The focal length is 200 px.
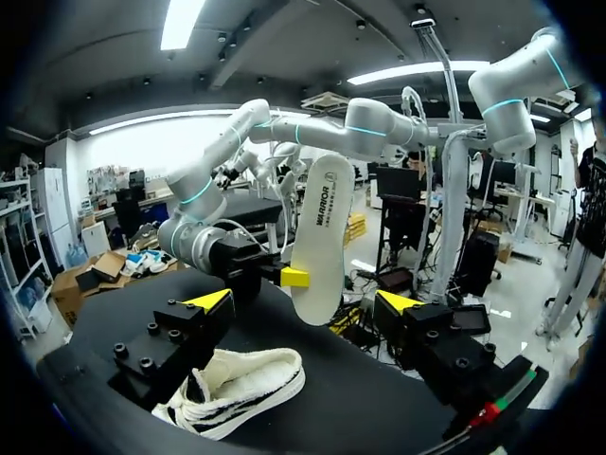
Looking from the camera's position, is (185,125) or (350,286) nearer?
(350,286)

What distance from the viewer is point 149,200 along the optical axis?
3190 mm

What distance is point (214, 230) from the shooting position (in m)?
0.37

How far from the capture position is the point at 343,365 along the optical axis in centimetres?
26.8

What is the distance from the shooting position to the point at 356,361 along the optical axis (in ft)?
0.89

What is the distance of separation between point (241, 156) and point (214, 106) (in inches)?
143.50

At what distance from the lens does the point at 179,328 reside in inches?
2.38

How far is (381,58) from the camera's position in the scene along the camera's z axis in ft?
9.80

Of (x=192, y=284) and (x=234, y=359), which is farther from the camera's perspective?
(x=192, y=284)

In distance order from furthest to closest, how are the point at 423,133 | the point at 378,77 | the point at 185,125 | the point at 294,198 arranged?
the point at 185,125 → the point at 378,77 → the point at 294,198 → the point at 423,133

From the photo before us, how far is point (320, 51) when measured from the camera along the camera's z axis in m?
2.93

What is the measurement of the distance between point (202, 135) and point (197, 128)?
21.5 centimetres

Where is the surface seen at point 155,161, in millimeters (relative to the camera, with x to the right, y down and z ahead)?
(-3330, -1355, 3407)

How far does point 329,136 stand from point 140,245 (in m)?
1.46

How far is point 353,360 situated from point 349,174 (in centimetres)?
29.7

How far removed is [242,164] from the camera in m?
1.39

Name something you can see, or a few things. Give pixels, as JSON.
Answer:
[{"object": "shoe", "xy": [237, 389]}]

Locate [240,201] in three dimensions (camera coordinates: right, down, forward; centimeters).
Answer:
(-59.2, -19.4, 178.2)
